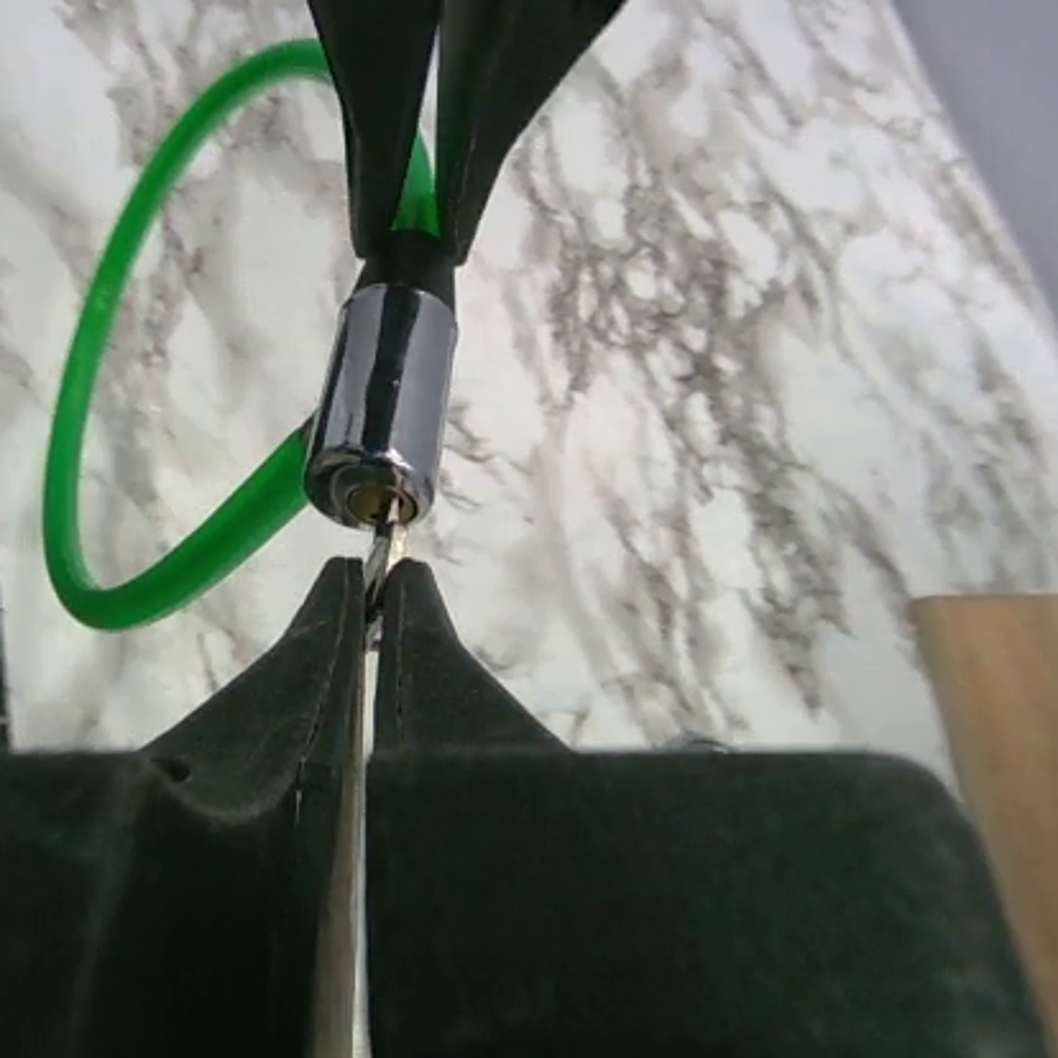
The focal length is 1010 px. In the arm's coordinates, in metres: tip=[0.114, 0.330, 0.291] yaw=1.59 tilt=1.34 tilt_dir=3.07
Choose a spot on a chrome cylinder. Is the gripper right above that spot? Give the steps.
Chrome cylinder: pixel (379, 425)
Spot straight below the gripper: (153, 802)
Offset right in the picture ≈ -0.003 m
Offset up in the picture ≈ 0.024 m
Picture right, in the arm's axes = (cos(yaw), sin(yaw)) = (cos(1.59), sin(1.59)) = (-0.019, 1.000)
Picture up, in the arm's axes = (-sin(yaw), cos(yaw)) = (-1.000, -0.019)
Move = offset right × picture right + offset up × picture up = -0.003 × (-0.019, 1.000) + 0.024 × (-1.000, -0.019) = (-0.024, -0.003) m
Goal = tip + move = (0.114, 0.330) + (-0.024, -0.003) = (0.090, 0.327) m
Distance to move = √((-0.024)² + (-0.003)²) = 0.024 m
Lined up (within 0.02 m)? 0.024 ≥ 0.02, so no
